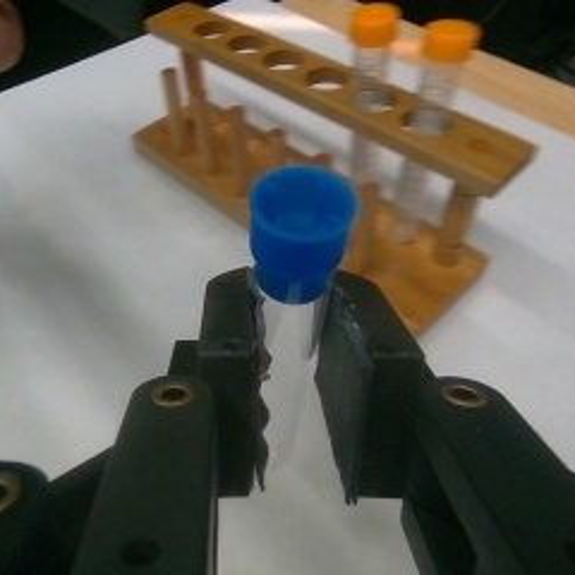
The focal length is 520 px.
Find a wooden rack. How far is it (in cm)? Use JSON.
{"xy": [204, 142], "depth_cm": 31.9}
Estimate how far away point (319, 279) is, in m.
0.075
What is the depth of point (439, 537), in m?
0.072
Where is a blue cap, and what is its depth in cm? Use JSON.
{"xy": [303, 200], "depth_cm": 6.8}
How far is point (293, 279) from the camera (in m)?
0.073
